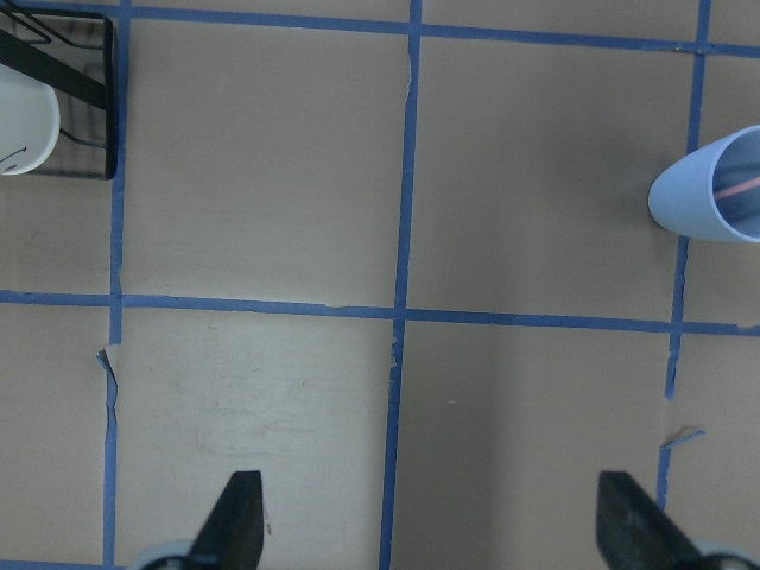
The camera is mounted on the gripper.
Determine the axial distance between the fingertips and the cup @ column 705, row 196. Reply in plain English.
The gripper's remaining advance to be level with the cup @ column 705, row 196 is 22.8 cm.
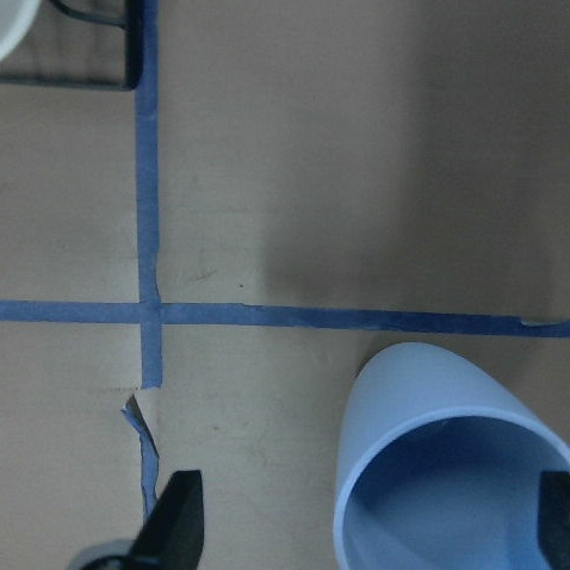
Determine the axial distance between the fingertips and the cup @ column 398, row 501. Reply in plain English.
The gripper's remaining advance to be level with the cup @ column 398, row 501 is 7.3 cm.
